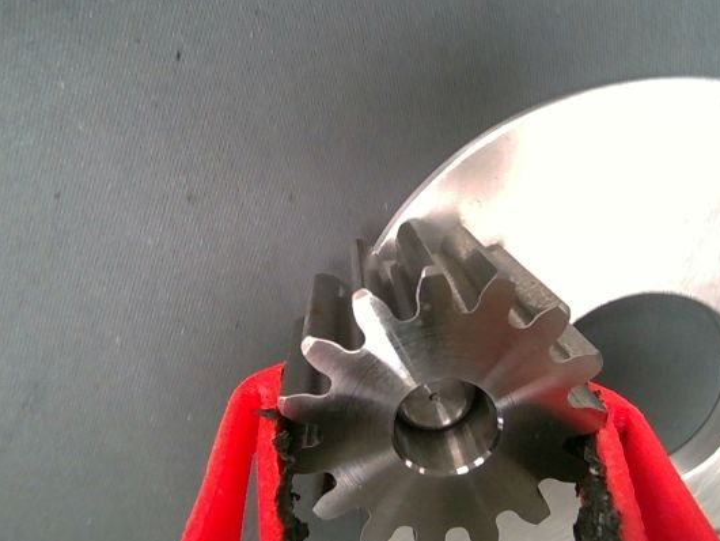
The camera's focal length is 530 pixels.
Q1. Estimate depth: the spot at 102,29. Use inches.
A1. 4.1in.

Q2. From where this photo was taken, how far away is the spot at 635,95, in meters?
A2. 0.101m.

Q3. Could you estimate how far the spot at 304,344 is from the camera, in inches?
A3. 2.9in.

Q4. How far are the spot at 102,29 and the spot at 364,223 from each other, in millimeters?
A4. 65mm.

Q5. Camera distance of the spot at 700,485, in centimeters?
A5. 12.7cm.

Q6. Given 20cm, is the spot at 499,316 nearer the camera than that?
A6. Yes.

